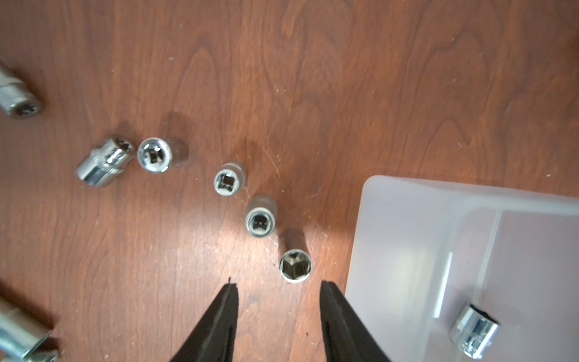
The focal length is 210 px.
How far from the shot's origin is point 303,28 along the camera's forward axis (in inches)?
4.52

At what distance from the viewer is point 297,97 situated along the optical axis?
0.397ft

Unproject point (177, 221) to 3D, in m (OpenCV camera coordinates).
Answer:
(-0.068, 0.023, 0.126)

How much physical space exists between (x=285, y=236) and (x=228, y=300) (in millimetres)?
52

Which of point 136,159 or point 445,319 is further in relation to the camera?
point 445,319

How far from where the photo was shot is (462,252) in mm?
148

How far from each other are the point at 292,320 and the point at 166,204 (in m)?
0.11

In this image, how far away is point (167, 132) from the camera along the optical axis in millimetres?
117

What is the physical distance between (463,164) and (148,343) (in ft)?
0.77

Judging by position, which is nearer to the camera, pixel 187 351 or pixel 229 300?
pixel 187 351

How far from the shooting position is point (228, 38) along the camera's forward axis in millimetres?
111

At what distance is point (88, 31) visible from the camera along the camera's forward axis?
10.4cm

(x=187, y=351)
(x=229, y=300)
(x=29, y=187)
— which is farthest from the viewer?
(x=29, y=187)

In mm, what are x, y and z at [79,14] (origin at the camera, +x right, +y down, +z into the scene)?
(-110, -81, 103)

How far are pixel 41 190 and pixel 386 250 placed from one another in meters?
0.21

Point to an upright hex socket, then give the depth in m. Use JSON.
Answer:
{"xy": [296, 266], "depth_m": 0.116}

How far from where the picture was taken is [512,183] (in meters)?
0.15

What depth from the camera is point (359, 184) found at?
0.13 m

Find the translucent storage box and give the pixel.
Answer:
[414,225]
